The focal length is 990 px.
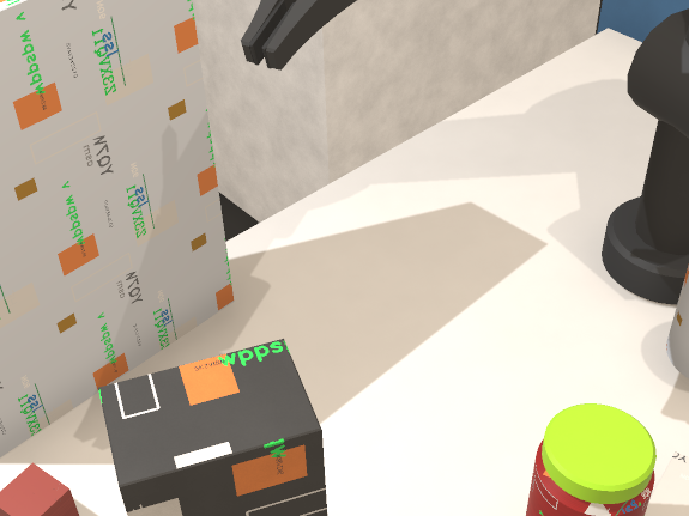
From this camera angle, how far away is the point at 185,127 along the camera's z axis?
636 millimetres

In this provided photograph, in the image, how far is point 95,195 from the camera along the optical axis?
60.7cm

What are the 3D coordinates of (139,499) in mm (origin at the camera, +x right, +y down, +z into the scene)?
(-93, 110, 444)

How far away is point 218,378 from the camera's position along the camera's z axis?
480 mm

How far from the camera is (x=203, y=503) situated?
0.462m

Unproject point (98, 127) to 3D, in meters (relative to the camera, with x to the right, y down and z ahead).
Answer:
(-0.146, -0.078, 0.584)

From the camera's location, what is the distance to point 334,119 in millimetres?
1759

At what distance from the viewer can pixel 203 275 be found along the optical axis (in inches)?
28.28

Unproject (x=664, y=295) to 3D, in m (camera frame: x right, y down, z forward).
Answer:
(0.235, 0.027, 0.738)

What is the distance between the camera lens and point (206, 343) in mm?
729

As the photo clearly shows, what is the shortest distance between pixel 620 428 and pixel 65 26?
36.4 cm

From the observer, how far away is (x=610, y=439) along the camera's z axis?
507 mm

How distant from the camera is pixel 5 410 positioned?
63.6 cm
